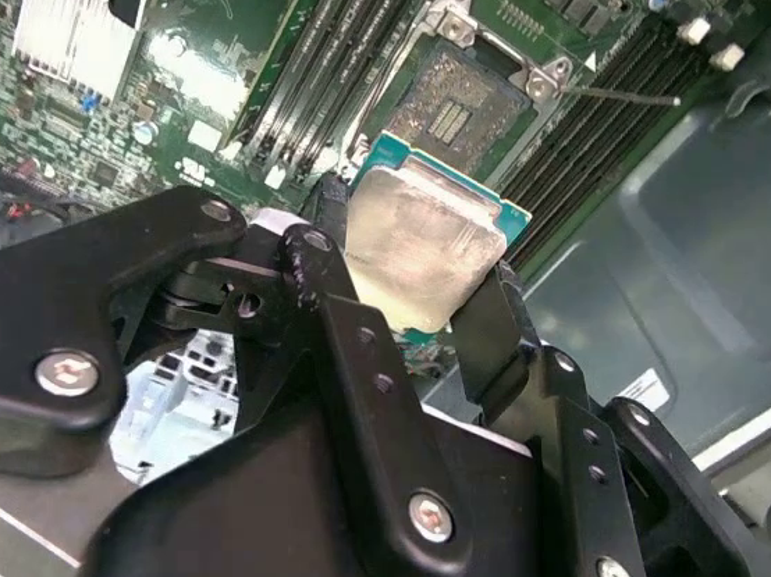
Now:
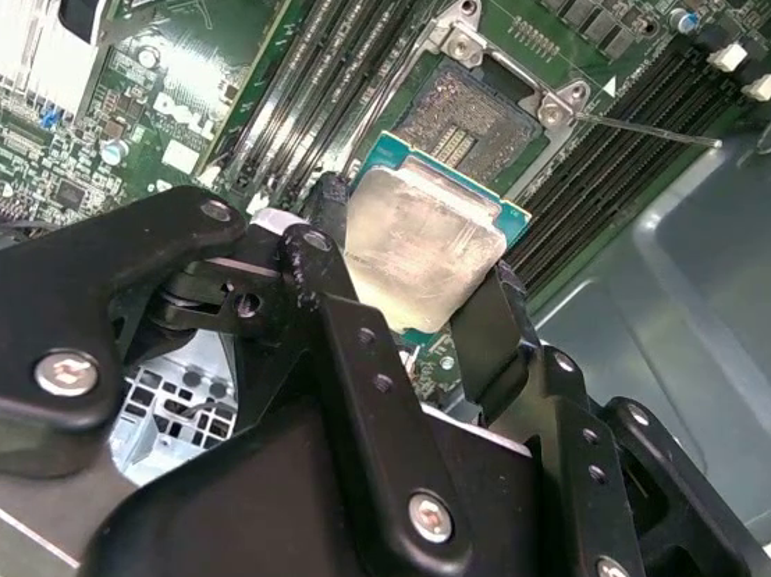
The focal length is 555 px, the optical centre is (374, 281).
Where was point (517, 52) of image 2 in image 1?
[505, 32]
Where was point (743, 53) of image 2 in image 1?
[707, 27]
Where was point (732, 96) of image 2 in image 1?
[700, 66]
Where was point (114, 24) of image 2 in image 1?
[155, 11]
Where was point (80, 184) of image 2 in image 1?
[114, 163]
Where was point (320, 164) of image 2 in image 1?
[330, 142]
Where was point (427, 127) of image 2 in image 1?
[427, 102]
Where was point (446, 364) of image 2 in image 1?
hidden
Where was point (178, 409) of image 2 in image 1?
[203, 375]
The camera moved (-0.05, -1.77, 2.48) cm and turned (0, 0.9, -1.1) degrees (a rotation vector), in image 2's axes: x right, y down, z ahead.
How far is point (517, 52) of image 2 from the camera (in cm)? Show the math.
In image 1: (505, 32)
Lens distortion: small
Corrected for the turn = (505, 32) rotated by (0, -0.9, 1.1) degrees = (501, 35)
Disparity in y = 35 − 52 = -17 px
Pixels from centre = 35 − 281 = -246 px
Depth = (focal length × move down − pixels from centre × move ahead) / disparity = (555 × (-1.77) − (-246) × 2.48) / (-17) = (-982.35 − (-610.08)) / (-17) = -372.27 / (-17) = 21.9 cm
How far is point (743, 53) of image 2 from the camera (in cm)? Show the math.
In image 1: (707, 27)
Lens distortion: small
Corrected for the turn = (707, 27) rotated by (0, -0.9, 1.1) degrees = (700, 36)
Disparity in x = 700 − 743 = -43 px
Pixels from centre = 700 − 374 = 326 px
Depth = (focal length × move right − pixels from centre × move ahead) / disparity = (555 × (-0.05) − 326 × 2.48) / (-43) = (-27.75 − 808.48) / (-43) = -836.23 / (-43) = 19.4 cm
